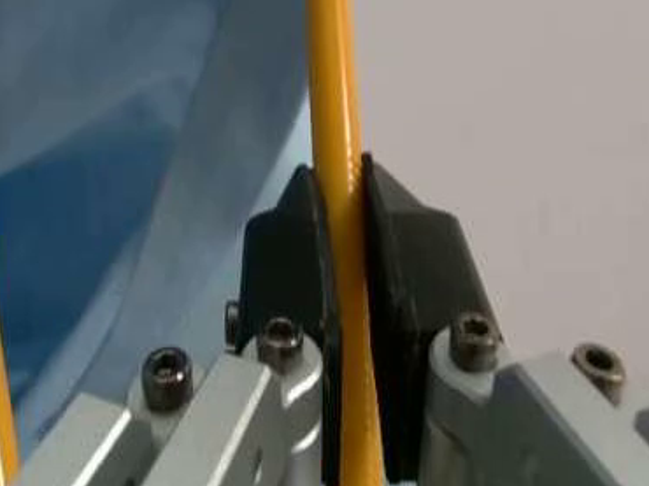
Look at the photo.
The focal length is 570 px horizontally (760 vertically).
Prompt: How far does the camera sit from the point at (327, 53)? Tell me briefly.
Response: Roughly 13.3 centimetres.

Prompt: How far does the camera sit from the point at (285, 451)? Tell me briefly.
Response: Roughly 8.6 centimetres.

Prompt: How far does the camera sit from the point at (490, 435)? Tell me briefly.
Response: Roughly 8.5 centimetres.

Prompt: How far does the camera sit from the point at (248, 439)? Tell me briefly.
Response: Roughly 7.4 centimetres.

